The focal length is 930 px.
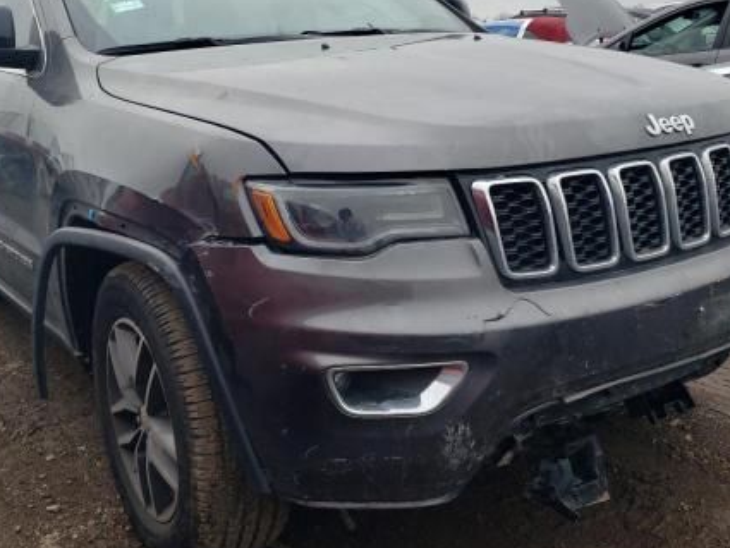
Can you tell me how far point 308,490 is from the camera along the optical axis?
1.91m

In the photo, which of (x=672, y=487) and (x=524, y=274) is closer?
(x=524, y=274)

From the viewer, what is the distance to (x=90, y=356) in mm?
2842

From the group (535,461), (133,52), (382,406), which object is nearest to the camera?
(382,406)

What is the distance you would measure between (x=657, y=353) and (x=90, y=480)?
1.86 m

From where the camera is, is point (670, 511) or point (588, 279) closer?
point (588, 279)

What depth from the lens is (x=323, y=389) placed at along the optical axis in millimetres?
1808

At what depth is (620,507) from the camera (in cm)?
273

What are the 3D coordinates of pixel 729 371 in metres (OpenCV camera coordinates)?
(1.42, 0.38, 3.69)

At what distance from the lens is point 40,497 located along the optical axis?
2903 millimetres

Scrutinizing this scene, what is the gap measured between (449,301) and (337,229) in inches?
10.5

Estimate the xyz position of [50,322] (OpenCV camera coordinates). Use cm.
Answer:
(-100, 15, 293)

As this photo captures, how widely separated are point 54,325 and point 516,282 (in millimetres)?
1627

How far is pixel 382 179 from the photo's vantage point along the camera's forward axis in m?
1.90

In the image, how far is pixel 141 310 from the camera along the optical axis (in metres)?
2.17

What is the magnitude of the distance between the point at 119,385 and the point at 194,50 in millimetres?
984

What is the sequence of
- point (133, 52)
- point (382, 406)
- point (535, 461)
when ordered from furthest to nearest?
point (133, 52) → point (535, 461) → point (382, 406)

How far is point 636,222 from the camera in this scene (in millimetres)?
2114

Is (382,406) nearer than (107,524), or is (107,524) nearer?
(382,406)

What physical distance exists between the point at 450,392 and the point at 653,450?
1.49 meters

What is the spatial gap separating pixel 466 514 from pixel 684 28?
18.3ft

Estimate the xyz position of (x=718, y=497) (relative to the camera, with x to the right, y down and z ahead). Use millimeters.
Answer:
(1031, 650, 2772)

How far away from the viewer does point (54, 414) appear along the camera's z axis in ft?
11.5
